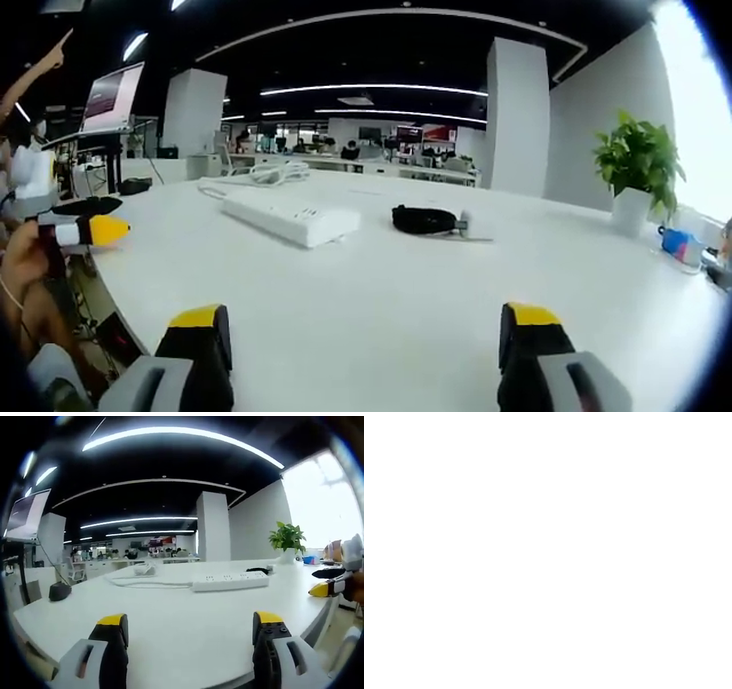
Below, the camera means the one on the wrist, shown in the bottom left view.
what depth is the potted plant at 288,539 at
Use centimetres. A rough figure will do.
71
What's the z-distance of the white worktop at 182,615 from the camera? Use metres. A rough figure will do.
0.16
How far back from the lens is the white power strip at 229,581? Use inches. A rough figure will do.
10
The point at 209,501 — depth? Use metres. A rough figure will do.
2.93
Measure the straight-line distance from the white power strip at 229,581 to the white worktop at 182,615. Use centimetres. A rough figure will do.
15
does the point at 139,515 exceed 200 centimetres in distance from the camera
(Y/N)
Y
